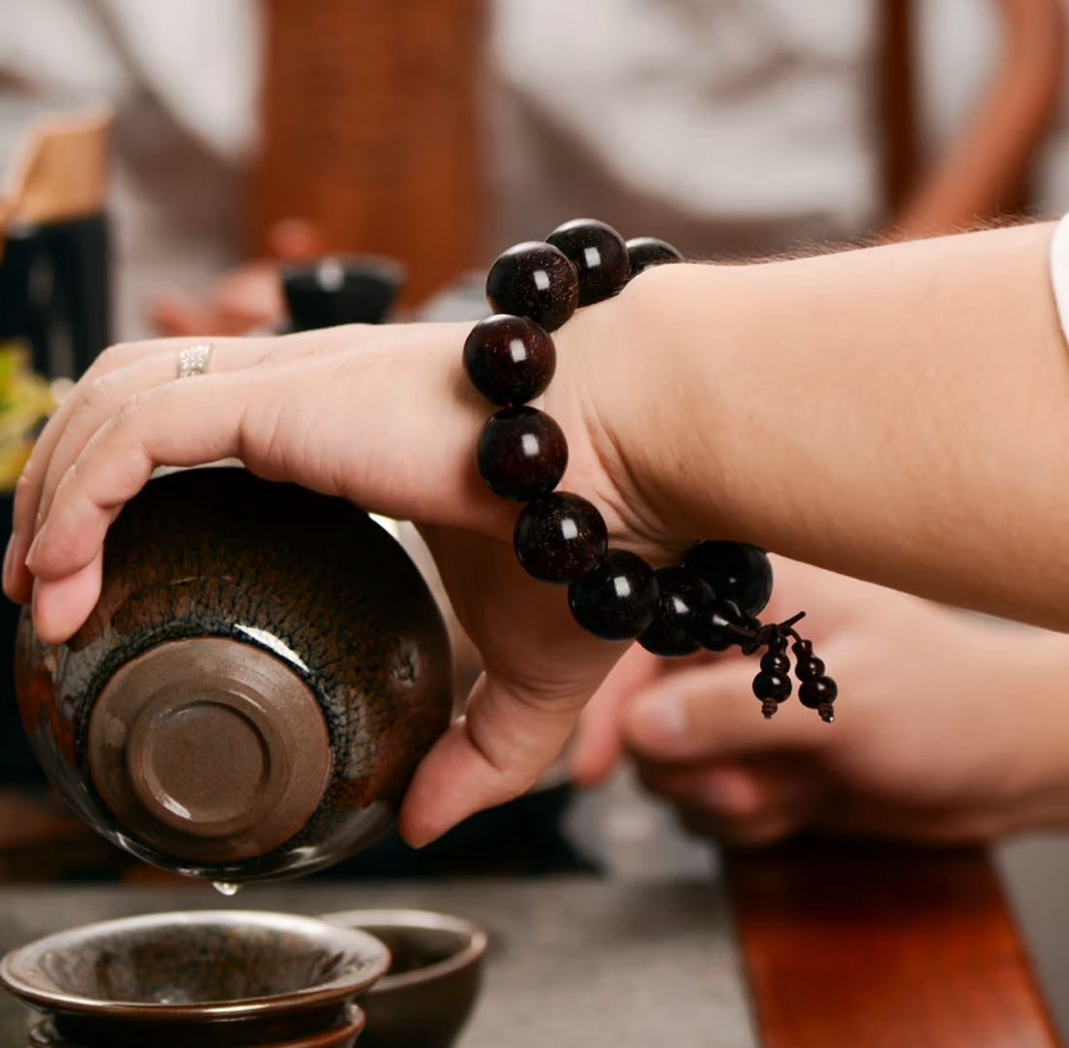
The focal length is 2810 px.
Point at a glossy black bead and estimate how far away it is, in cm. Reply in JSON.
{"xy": [521, 453], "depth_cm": 60.7}
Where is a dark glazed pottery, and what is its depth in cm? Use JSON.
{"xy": [241, 679], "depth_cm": 62.5}
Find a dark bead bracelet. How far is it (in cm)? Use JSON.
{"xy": [571, 518], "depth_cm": 61.5}
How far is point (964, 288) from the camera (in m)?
0.603
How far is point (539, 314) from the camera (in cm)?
62.4
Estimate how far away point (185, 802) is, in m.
0.630
